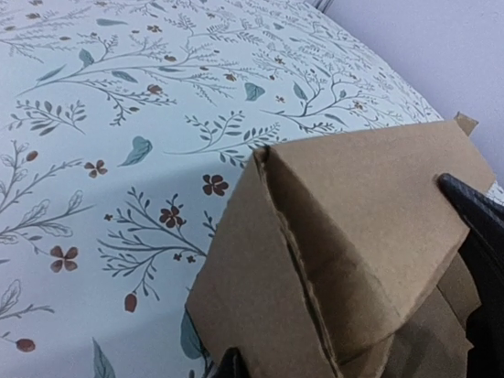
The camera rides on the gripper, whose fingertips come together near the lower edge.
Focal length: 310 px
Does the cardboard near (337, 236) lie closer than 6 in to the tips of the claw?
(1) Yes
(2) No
1

